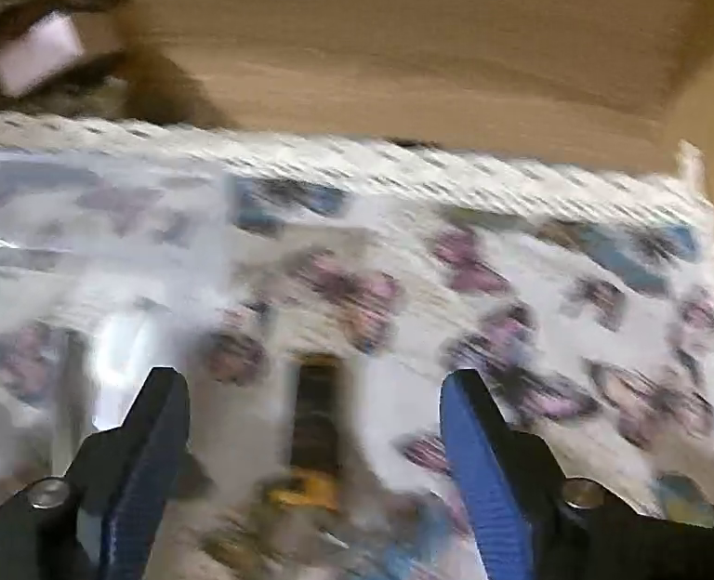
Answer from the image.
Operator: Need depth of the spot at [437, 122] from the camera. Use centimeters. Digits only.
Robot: 43
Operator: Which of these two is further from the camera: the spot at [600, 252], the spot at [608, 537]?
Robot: spot at [600, 252]
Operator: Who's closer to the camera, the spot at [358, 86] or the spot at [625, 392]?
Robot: spot at [625, 392]
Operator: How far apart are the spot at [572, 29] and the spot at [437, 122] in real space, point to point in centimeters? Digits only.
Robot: 13
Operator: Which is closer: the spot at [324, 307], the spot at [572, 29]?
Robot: spot at [324, 307]
